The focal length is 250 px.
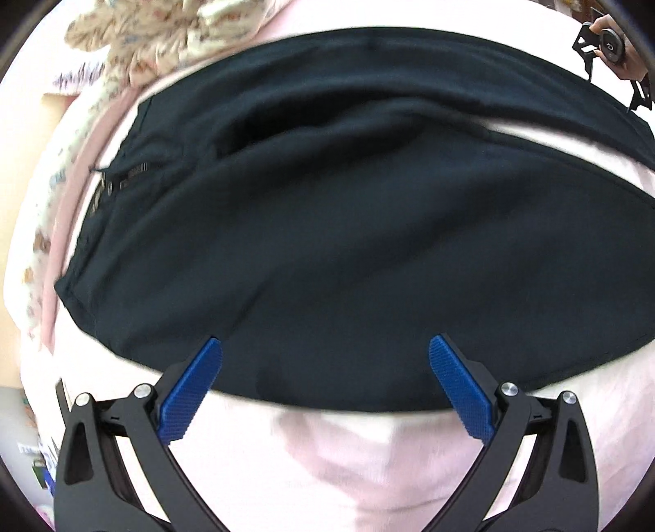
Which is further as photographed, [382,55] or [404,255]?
[382,55]

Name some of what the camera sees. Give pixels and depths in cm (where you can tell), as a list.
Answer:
- pale pink blanket (336, 471): 12.4 cm
- floral quilt (143, 45)

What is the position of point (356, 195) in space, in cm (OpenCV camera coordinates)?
(1.9, -4.7, 15.6)

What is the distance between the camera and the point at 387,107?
0.160 metres

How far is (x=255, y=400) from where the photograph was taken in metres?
0.146

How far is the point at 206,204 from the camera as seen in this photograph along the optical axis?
0.171m

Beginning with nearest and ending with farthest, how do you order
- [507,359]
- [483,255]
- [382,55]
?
[507,359] < [483,255] < [382,55]

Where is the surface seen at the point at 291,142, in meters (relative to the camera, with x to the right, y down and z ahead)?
(-0.026, -0.091, 0.164)

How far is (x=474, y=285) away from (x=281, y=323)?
0.387 ft

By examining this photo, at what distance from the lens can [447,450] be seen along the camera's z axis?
0.372ft

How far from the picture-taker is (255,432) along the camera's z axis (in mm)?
141

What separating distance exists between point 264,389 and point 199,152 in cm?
21.0

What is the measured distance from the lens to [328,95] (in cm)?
16.7

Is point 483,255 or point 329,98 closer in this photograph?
point 483,255

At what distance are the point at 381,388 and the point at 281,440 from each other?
78 millimetres

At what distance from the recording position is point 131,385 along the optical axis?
171 mm

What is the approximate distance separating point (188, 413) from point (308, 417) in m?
0.088

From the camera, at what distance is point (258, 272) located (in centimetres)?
15.5
